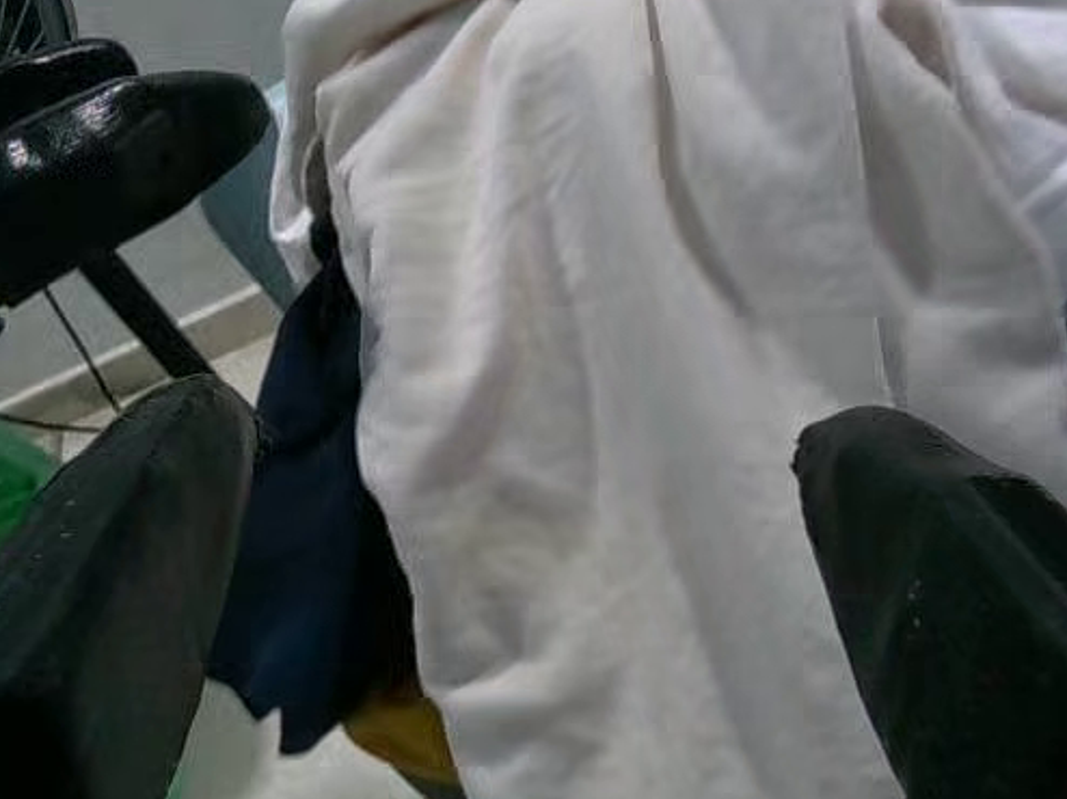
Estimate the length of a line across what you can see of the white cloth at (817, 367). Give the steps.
Actual size: about 12.2 cm
Edges: (384, 509), (1065, 286)
Size in pixels = sqrt((1065 - 384)^2 + (509 - 286)^2) = 717 px
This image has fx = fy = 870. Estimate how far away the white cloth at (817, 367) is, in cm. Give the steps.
Distance from the camera = focal length * actual size / size in pixels = 870 * 12.2 / 717 = 14.8 cm
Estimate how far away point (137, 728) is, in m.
0.068
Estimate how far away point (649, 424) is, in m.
0.165
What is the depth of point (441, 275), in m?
0.165
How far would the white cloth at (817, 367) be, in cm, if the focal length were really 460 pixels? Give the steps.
Distance from the camera = focal length * actual size / size in pixels = 460 * 12.2 / 717 = 7.8 cm
